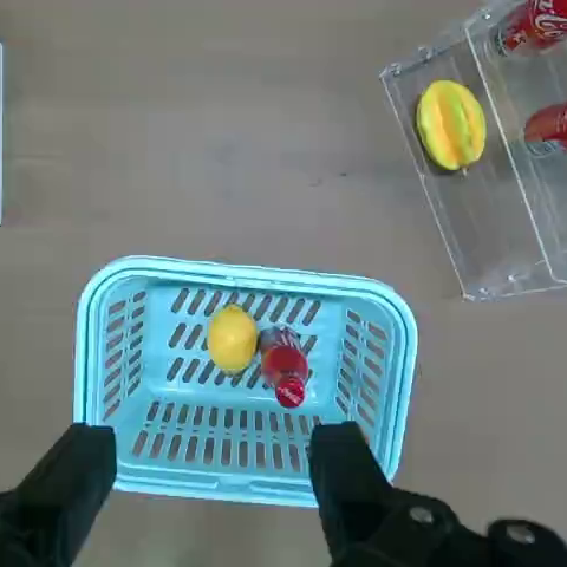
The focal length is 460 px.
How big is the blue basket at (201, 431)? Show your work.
Physical span: about 31.9 cm
Edges: (76, 367), (407, 399)
Apparent span = sqrt((407 - 76)^2 + (399 - 367)^2) = 333 px
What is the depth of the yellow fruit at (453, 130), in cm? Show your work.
Physical span: about 10.3 cm
Edges: (437, 81), (465, 166)
Apparent span = sqrt((465 - 437)^2 + (166 - 81)^2) = 89 px
Distance from the camera = focal length * physical span / apparent span = 460 * 10.3 / 89 = 53.2 cm
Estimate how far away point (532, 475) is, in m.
0.646
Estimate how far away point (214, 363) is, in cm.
57.5
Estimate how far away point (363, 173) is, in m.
0.584
